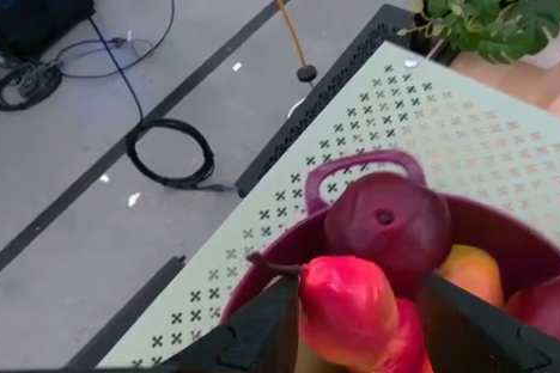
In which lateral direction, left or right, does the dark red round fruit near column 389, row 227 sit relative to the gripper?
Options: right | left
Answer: right
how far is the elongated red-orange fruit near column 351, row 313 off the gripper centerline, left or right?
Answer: Left 0.2 centimeters
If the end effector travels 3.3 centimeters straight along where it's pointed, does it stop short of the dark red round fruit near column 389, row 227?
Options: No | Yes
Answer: No
